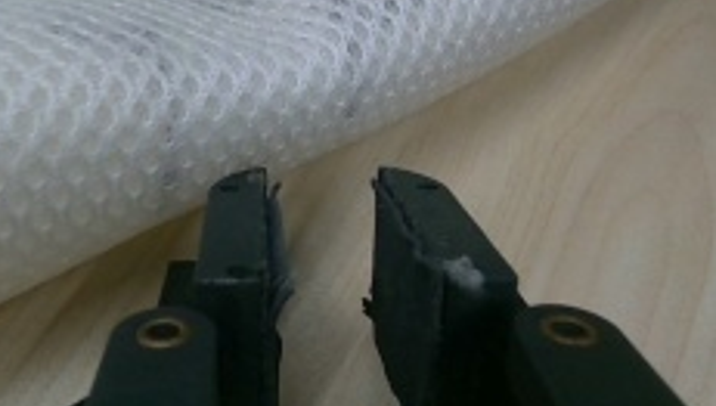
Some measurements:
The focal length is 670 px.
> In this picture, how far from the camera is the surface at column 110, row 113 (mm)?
Approximately 89 millimeters.
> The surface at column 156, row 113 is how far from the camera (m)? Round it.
It's 0.09 meters away.
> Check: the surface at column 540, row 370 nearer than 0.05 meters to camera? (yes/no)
No
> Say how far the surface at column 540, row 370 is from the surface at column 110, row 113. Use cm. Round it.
That's roughly 6 centimeters.
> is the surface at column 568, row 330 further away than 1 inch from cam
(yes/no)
Yes
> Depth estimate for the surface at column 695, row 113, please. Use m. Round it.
It's 0.15 meters away.
